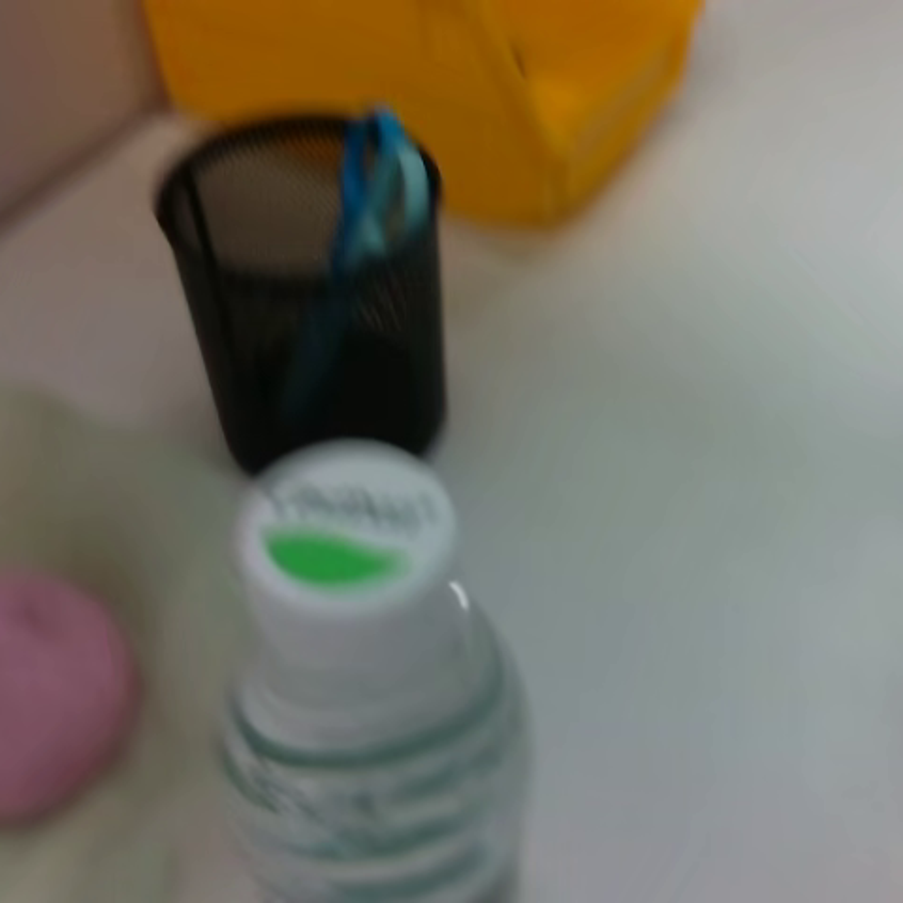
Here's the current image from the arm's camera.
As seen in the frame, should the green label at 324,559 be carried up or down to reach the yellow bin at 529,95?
Up
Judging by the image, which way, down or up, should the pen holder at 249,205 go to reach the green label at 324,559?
Down
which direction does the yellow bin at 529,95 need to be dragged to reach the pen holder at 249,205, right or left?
Left
